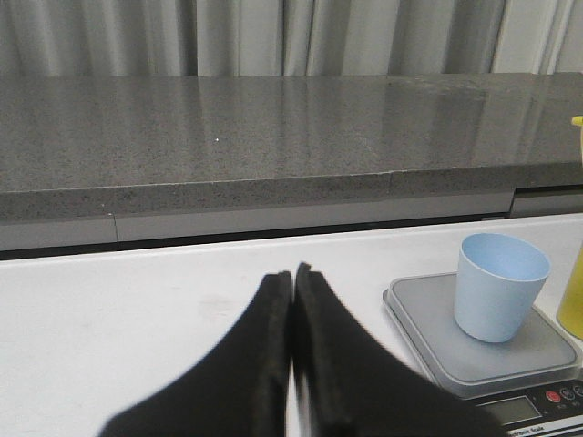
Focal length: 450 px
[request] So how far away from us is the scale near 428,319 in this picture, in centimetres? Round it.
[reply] The scale near 428,319 sits about 45cm away.
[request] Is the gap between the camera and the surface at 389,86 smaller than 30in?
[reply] No.
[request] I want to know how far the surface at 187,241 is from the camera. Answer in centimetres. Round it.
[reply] About 61cm.
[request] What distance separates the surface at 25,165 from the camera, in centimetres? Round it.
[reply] Somewhere near 60cm.
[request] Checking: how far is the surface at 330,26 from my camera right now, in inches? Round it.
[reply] 45in from the camera.
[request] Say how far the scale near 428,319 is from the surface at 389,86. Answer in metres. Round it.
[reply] Approximately 0.76m.
